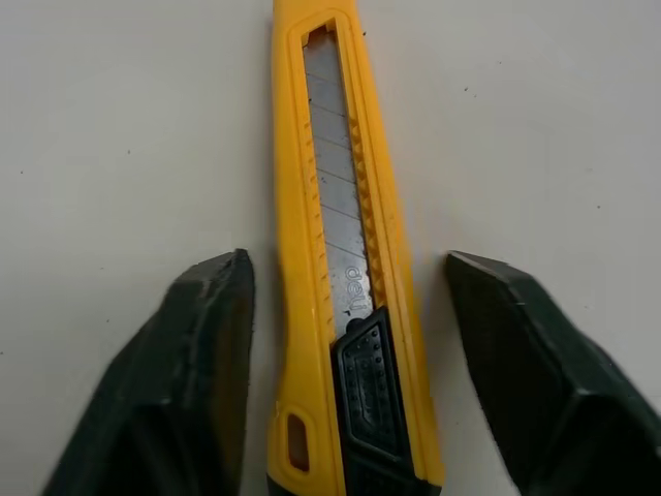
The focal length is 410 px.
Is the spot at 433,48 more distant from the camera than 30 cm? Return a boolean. false
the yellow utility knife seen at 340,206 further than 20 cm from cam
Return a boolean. false
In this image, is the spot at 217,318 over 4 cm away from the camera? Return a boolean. true
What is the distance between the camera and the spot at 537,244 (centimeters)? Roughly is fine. 9 cm
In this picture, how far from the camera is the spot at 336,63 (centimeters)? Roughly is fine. 11 cm
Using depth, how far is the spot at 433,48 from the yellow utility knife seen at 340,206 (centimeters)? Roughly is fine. 5 cm
